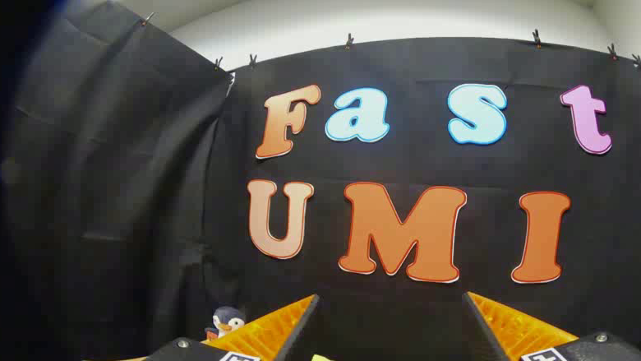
Which is the far one, the small penguin toy located at (227, 321) or the surface at (290, 110)?
Answer:
the surface at (290, 110)
Which is the more distant of the surface at (575, 215) and the surface at (318, 94)?
Answer:
the surface at (318, 94)
Compute the norm of the vector from the small penguin toy located at (227, 321) to the surface at (235, 118). In cm, please.
Answer:
103.4cm
So how far away from us is the surface at (363, 34) in this picture? In cm, please.
Answer:
109.2cm
Along the viewing direction, how far away is the surface at (235, 118)? In cm, please.
Answer:
129.1cm
How far does the surface at (421, 148) sit from the surface at (290, 110)? In cm, please.
Answer:
60.3cm
How far off is the surface at (421, 148) from whoever took this picture? In cm, please.
Answer:
79.8cm
